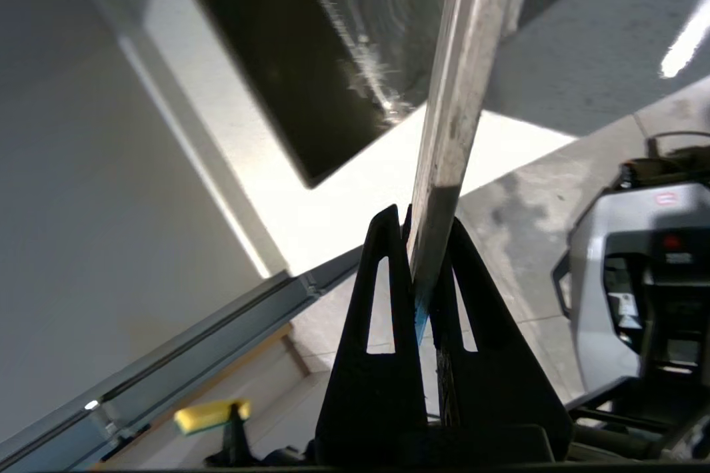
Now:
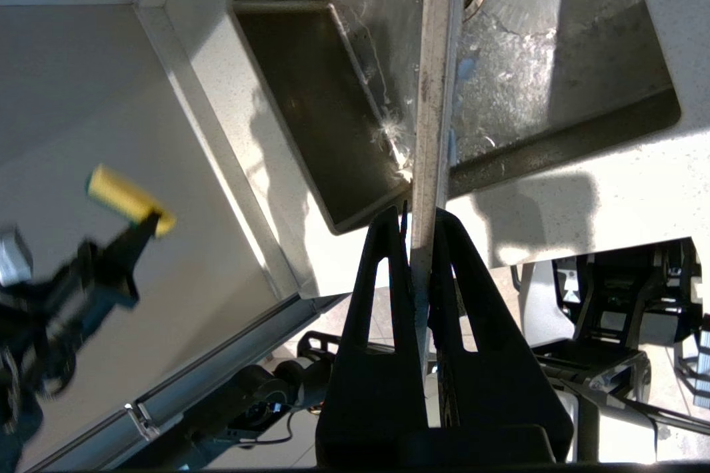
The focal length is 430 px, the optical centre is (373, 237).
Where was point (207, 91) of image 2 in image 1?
[161, 51]
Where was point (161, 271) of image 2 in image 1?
[122, 250]
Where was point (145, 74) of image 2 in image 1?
[95, 41]
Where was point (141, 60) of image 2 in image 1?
[89, 27]
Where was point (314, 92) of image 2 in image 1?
[279, 38]
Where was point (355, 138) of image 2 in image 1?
[333, 87]
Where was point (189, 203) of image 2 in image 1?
[154, 176]
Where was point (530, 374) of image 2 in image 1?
on the gripper
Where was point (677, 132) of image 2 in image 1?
out of view
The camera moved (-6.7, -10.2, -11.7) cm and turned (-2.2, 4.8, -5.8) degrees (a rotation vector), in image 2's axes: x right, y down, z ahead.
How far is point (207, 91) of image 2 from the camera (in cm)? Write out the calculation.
Same point in image 1: (161, 51)
Lens distortion: small
Corrected for the turn = (161, 51) rotated by (2.2, -4.8, 5.8) degrees = (132, -2)
Parallax in y = -2 − 91 = -93 px
Pixels from centre = -2 − 237 = -239 px
Depth = (focal length × move down − pixels from centre × move ahead) / parallax = (430 × (-10.2) − (-239) × (-11.7)) / (-93) = (-4386 − 2796.3) / (-93) = -7182.3 / (-93) = 77.2 cm
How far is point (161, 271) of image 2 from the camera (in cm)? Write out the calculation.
Same point in image 1: (122, 250)
Lens distortion: small
Corrected for the turn = (122, 250) rotated by (2.2, -4.8, 5.8) degrees = (72, 205)
Parallax in x = 72 − 161 = -89 px
Pixels from centre = 72 − 373 = -301 px
Depth = (focal length × move right − pixels from centre × move ahead) / parallax = (430 × (-6.7) − (-301) × (-11.7)) / (-89) = (-2881 − 3521.7) / (-89) = -6402.7 / (-89) = 71.9 cm
